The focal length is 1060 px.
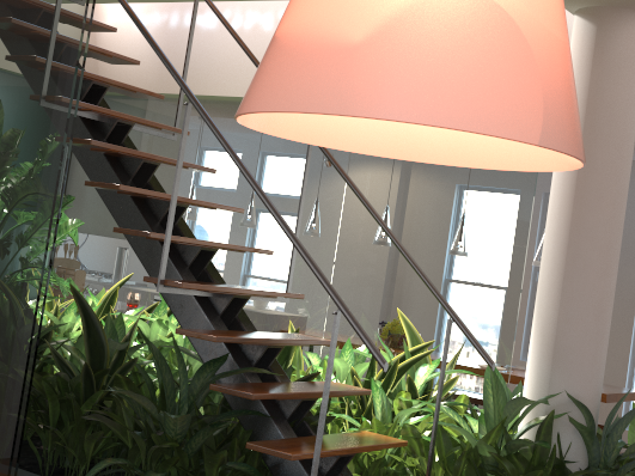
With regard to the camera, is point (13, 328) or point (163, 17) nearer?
point (13, 328)

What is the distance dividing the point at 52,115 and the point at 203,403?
4.24 ft

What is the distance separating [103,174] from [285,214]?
204 cm

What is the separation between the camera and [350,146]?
4.08 feet

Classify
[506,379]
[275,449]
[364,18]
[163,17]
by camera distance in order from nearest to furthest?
[364,18] < [275,449] < [506,379] < [163,17]

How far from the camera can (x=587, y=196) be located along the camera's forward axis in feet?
14.3

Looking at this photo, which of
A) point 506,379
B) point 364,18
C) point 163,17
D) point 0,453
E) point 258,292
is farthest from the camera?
point 163,17

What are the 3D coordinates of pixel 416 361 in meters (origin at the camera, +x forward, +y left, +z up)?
(5.01, -0.47, -0.58)

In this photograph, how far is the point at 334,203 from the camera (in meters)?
6.27

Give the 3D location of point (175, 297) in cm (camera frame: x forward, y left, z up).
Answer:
(426, 56, -23)

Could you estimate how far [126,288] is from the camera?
7.16 meters

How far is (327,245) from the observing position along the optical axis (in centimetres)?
627

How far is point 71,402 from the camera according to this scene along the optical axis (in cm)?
433

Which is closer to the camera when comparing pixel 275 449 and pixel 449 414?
pixel 275 449

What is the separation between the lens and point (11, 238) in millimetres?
4089

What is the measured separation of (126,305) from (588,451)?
3691mm

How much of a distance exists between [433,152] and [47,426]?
126 inches

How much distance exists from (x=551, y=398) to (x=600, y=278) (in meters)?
0.54

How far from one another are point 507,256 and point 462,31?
476 centimetres

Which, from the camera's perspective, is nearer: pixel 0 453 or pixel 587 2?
pixel 0 453

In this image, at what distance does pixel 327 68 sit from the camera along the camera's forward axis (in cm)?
94

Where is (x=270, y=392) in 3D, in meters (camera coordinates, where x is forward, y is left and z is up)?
(3.77, 0.16, -0.54)

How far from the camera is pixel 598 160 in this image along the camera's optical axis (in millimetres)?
4369
